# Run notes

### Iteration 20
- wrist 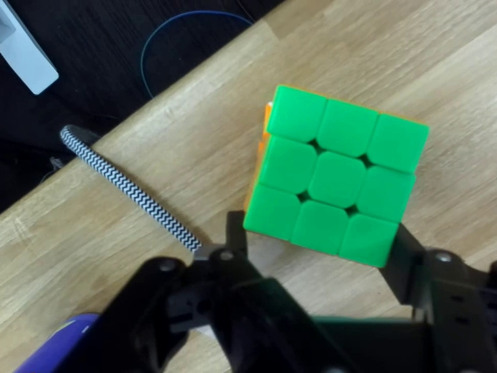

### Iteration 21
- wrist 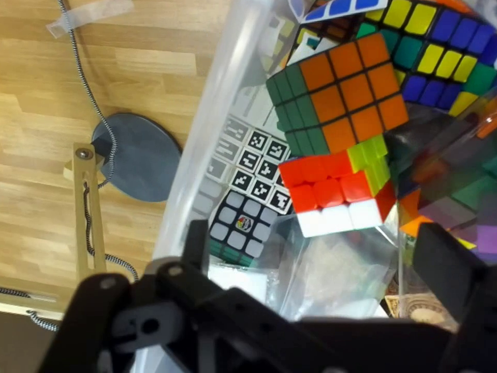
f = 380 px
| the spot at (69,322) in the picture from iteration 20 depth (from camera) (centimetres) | 21.6 |
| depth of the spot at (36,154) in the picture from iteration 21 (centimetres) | 62.5 |
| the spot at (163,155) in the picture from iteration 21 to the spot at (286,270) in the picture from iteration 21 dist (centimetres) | 26.5 |
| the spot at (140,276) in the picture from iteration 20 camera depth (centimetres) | 10.9 |
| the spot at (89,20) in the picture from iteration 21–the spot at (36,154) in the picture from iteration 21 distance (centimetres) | 27.0 |
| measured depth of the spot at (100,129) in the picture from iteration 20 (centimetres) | 94.5 |
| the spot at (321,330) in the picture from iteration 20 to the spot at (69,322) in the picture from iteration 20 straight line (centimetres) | 18.4 |
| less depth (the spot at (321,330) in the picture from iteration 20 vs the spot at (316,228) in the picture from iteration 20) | spot at (321,330) in the picture from iteration 20 |
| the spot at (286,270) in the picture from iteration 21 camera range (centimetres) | 39.3 |
